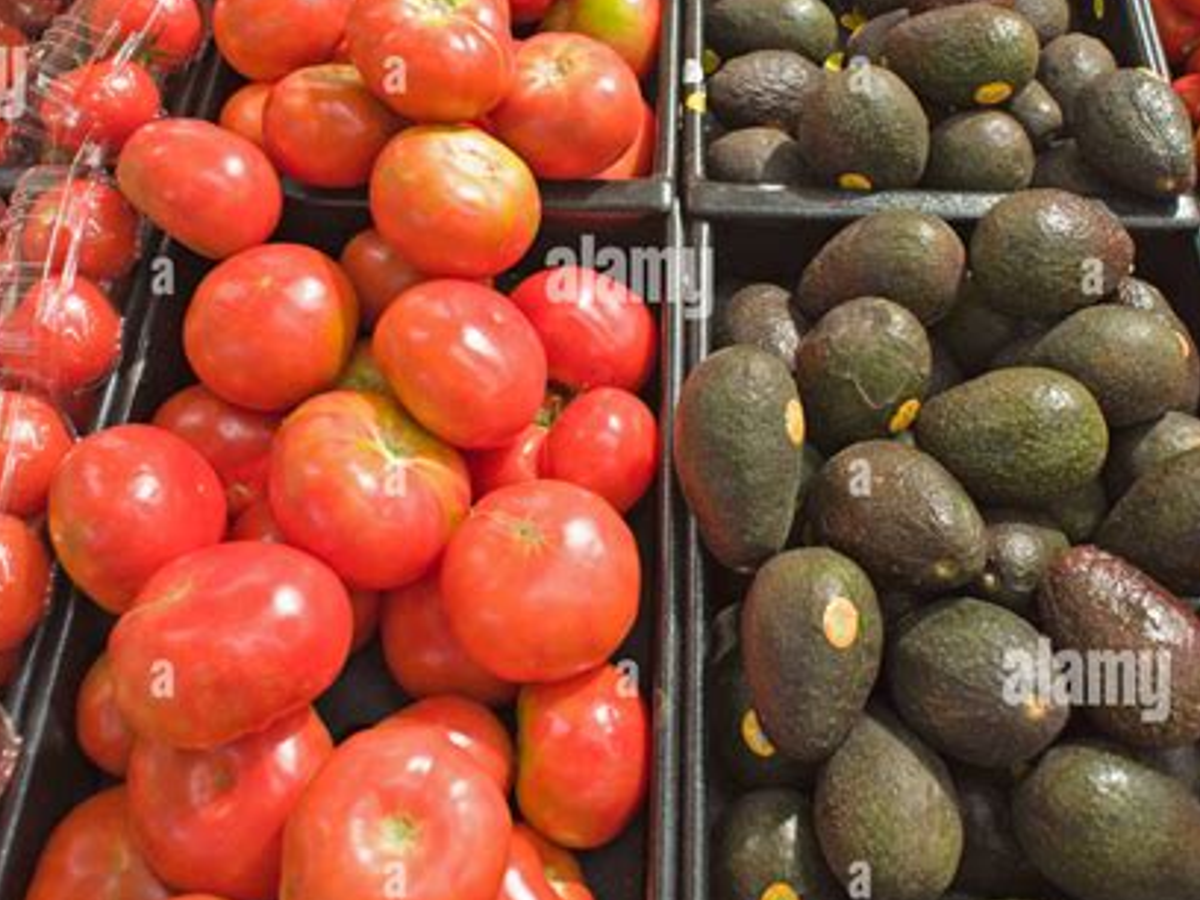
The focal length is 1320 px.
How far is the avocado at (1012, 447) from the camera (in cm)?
57.0
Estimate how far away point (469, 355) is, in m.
0.59
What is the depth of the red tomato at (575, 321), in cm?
68.1
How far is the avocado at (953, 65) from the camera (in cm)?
70.9
